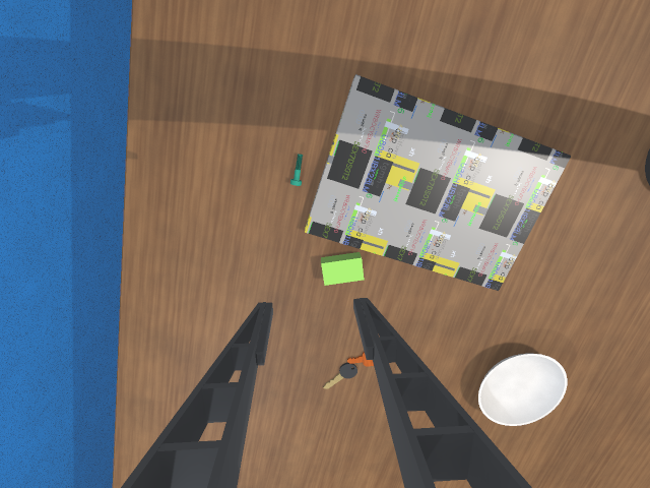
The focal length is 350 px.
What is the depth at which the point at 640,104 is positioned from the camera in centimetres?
35.2

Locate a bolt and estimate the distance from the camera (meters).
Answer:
(297, 171), 0.352 meters

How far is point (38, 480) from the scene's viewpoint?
2.428ft

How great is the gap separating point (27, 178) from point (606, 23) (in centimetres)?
76.4

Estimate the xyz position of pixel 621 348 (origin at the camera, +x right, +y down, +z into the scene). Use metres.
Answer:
(0.379, 0.133, 0.450)

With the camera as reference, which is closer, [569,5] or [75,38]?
[569,5]

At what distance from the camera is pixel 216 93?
333 millimetres

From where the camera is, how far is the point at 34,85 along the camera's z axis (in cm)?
52.4

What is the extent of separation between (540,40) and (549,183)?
0.136 metres

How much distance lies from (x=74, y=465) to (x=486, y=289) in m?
1.075

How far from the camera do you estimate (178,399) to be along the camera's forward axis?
0.449 m

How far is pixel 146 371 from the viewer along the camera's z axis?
0.433 metres

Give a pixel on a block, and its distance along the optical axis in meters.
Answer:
[342,268], 0.379 meters

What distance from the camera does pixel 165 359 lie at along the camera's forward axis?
1.405 ft

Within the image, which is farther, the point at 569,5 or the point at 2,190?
the point at 2,190

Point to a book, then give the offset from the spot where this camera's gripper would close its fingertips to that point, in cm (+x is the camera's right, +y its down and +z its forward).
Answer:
(431,186), offset (11.2, -8.1, 22.9)

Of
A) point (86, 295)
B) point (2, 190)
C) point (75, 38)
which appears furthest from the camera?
point (86, 295)

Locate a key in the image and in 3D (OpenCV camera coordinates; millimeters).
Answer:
(361,360), at (45, 144, 437)

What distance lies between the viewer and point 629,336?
445 mm

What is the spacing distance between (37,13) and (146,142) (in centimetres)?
36.7

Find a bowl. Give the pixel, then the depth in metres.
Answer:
(522, 389), 0.461 metres

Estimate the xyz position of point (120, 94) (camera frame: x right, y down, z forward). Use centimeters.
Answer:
(-44.3, -32.4, 76.1)
